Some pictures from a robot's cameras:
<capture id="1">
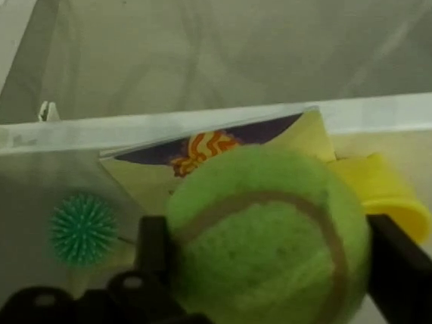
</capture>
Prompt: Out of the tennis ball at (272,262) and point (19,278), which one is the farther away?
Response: point (19,278)

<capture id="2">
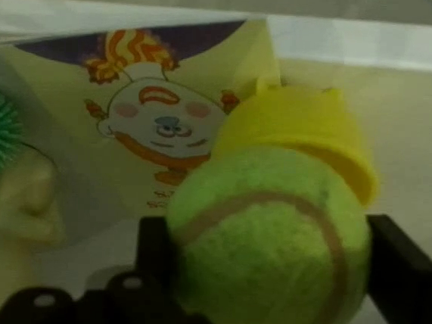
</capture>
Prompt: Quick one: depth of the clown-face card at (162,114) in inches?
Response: 9.0

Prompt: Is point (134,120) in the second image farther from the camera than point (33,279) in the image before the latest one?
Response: no

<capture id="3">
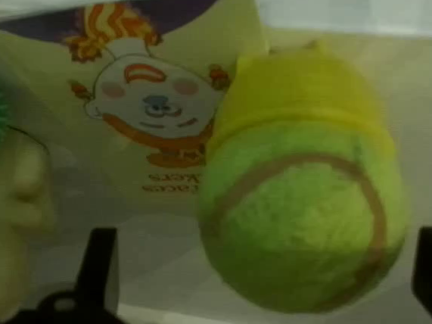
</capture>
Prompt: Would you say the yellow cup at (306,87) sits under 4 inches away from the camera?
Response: no

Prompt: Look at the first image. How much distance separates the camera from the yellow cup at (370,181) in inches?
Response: 9.0

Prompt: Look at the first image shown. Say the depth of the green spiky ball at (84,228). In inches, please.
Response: 11.1

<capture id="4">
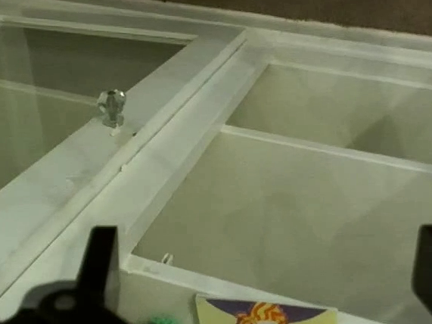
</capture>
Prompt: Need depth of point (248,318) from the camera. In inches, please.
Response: 16.1

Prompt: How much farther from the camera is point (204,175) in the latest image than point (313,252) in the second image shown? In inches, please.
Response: 21.9

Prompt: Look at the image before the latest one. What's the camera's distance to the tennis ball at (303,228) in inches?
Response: 5.9

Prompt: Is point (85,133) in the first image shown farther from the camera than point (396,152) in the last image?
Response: no

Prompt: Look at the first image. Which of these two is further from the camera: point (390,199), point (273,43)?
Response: point (273,43)

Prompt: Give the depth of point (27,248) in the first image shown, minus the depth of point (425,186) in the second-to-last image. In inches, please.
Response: 3.7

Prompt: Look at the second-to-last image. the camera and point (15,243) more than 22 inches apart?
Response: no

